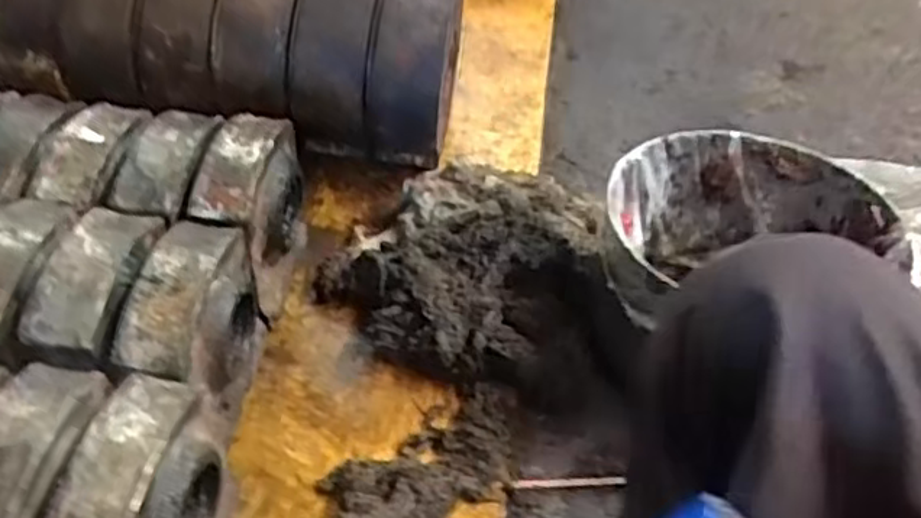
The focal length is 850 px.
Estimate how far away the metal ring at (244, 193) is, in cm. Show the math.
Endpoints: (261, 116), (262, 259)
Actual size ≈ 14.9 cm
Size in the image = √((262 − 261)² + (259 − 116)²) = 143 px
Distance from the camera = focal length × actual size / size in the image = 850 × 14.9 / 143 = 88.6 cm
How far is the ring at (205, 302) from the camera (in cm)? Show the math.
Endpoints: (218, 226), (180, 380)
Actual size ≈ 14.2 cm
Size in the image = √((218 − 180)² + (380 − 226)²) = 159 px
Distance from the camera = focal length × actual size / size in the image = 850 × 14.2 / 159 = 75.9 cm
